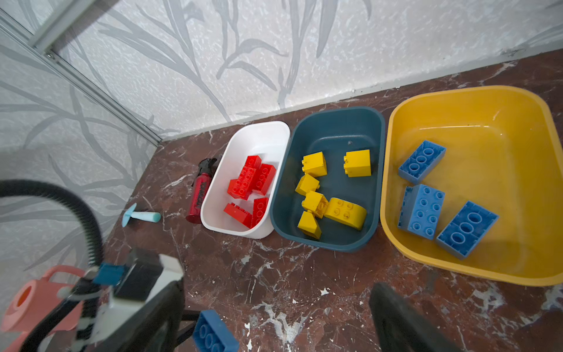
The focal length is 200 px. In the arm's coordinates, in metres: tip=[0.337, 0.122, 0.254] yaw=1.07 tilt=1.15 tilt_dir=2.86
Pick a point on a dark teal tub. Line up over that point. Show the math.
Dark teal tub: pixel (320, 243)
Spot straight below the gripper: (350, 316)
Offset right in the image ≈ -0.012 m
Offset up in the image ≈ 0.077 m
Image right, in the arm's axes = (cos(yaw), sin(yaw)) = (cos(1.07), sin(1.07)) = (0.480, 0.877)
Image up, in the arm's axes = (-sin(yaw), cos(yaw)) = (-0.877, 0.480)
Move = offset right × image right + offset up × image up = -0.012 × (0.480, 0.877) + 0.077 × (-0.877, 0.480) = (-0.073, 0.026) m
New position = tip + move = (0.337, 0.122) + (-0.073, 0.026) = (0.264, 0.148) m
Length of the move = √((-0.073)² + 0.026²) = 0.077 m
Lined up to begin with (within 0.02 m)? 0.077 ≥ 0.02, so no
